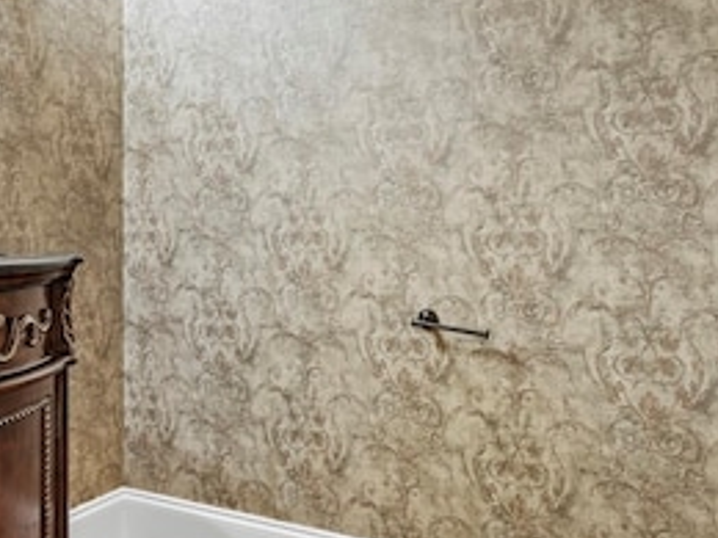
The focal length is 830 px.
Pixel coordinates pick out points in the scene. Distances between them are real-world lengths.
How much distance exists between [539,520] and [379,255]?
73 cm

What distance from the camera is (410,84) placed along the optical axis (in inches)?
83.8

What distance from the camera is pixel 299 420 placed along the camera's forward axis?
2.33 metres

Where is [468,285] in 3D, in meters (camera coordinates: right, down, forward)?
(0.26, 0.03, 2.13)

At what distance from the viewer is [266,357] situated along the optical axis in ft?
7.72

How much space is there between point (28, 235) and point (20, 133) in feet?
0.90

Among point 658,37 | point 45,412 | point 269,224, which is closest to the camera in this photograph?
point 45,412

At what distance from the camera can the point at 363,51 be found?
2.17 m

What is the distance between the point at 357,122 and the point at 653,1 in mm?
741

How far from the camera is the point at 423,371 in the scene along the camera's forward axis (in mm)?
2188

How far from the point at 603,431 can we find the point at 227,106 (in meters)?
1.28

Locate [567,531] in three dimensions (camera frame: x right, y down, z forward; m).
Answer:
(0.47, 0.60, 2.08)

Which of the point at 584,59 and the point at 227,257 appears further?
the point at 227,257

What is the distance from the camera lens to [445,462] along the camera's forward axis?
2.19 m

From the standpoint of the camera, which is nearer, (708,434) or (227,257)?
(708,434)

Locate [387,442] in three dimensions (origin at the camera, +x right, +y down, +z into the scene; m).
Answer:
(0.06, 0.45, 2.24)

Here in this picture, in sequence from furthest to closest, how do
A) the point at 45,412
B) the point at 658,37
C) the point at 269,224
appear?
the point at 269,224
the point at 658,37
the point at 45,412

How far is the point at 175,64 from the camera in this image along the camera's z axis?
2.39 meters

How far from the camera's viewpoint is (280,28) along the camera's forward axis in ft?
7.39

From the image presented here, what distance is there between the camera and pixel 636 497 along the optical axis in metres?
2.02

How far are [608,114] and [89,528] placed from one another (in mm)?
1784

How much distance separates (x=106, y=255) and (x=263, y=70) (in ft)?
2.41
